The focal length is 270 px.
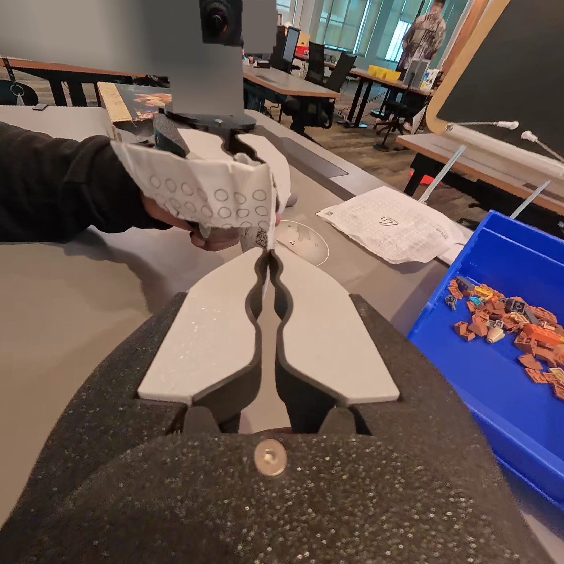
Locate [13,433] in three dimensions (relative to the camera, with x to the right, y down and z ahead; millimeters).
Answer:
(-189, 106, 188)

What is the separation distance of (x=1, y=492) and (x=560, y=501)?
1.227 feet

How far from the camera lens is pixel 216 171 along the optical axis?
107 millimetres

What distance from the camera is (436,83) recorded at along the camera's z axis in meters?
3.934

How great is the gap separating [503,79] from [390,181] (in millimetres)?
2903

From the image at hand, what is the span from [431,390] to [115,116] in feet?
1.944

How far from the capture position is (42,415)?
0.652 feet

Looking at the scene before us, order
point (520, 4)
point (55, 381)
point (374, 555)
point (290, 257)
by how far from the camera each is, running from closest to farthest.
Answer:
point (374, 555), point (290, 257), point (55, 381), point (520, 4)

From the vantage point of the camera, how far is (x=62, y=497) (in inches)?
1.87

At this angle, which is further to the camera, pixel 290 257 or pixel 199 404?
pixel 290 257

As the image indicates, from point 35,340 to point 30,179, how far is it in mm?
164

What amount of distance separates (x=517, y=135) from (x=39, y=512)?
0.629 meters

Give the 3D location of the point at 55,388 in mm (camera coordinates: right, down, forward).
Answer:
(-181, 84, 213)

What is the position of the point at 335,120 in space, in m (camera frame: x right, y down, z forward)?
(0.936, -2.893, 4.759)

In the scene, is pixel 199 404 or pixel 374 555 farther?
pixel 199 404

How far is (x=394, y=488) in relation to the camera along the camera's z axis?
0.160 ft

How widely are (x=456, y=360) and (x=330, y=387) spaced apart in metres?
0.315

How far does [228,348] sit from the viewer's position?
76 millimetres

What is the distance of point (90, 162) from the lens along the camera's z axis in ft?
0.860

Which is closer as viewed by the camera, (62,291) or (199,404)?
(199,404)

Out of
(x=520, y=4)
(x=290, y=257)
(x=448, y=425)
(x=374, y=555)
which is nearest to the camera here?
(x=374, y=555)

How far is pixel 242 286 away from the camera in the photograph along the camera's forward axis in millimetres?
98

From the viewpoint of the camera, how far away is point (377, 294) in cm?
37.4
